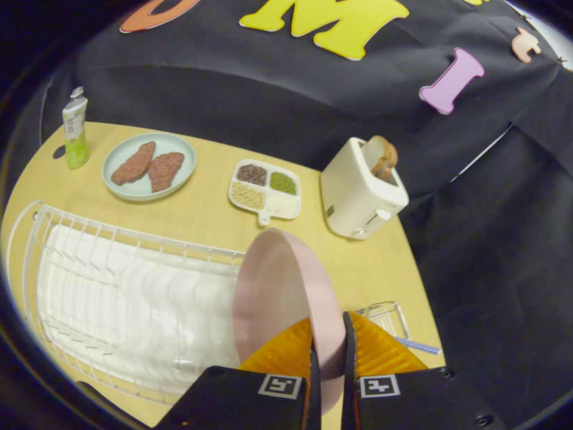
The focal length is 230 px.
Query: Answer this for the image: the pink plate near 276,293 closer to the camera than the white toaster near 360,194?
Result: Yes
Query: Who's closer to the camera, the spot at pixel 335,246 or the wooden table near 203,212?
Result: The wooden table near 203,212
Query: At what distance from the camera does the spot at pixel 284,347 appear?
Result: ~9.6 centimetres
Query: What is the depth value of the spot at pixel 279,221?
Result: ~49.8 centimetres
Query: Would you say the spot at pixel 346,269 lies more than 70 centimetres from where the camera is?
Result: No
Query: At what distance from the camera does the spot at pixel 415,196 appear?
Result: ~90.8 centimetres
